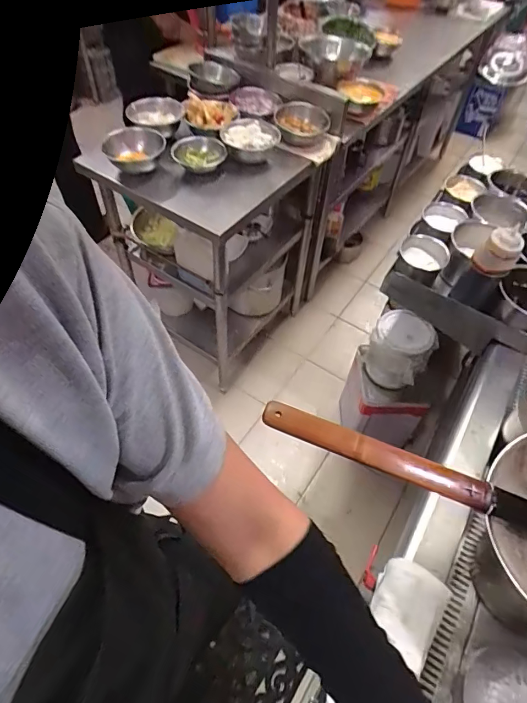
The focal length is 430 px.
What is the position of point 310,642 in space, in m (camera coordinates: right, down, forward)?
(0.039, 0.241, 0.357)

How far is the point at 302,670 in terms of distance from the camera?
4.057 feet

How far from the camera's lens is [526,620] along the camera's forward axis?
72.3 cm

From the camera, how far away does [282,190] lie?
60.23 inches

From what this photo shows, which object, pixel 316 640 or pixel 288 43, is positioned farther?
pixel 288 43

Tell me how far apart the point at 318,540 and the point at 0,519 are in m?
0.25

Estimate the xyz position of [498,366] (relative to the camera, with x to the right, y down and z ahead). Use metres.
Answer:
(0.549, 0.035, 1.007)

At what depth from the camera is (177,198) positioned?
1.22 meters

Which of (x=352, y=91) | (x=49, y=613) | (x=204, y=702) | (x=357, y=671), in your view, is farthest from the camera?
(x=352, y=91)

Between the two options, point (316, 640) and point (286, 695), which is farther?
point (286, 695)

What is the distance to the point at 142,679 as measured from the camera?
328mm

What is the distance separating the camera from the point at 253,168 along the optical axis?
1.23 m

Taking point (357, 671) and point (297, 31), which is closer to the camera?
point (357, 671)

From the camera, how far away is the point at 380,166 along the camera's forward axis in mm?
2126

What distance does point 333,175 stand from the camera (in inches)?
63.33

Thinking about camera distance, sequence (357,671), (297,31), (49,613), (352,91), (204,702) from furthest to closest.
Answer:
(297,31) > (352,91) > (204,702) > (357,671) > (49,613)

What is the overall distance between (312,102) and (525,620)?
4.737 feet

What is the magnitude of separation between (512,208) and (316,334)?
3.392ft

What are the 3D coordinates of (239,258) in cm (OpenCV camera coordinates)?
(-8.6, -33.2, 154.2)

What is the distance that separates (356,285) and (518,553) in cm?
179.8

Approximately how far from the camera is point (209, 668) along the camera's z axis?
4.129 feet

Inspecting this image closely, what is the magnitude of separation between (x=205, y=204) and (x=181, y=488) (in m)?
1.01

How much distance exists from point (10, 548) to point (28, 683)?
4.02 inches
